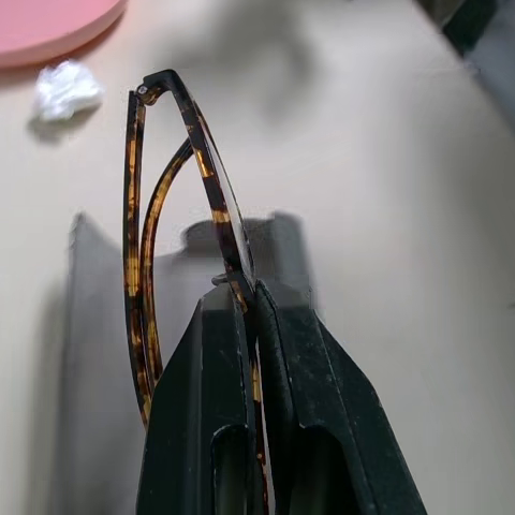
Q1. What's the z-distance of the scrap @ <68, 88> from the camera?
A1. 10.9 in from the camera.

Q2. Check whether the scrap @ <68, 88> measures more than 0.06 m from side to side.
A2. No.

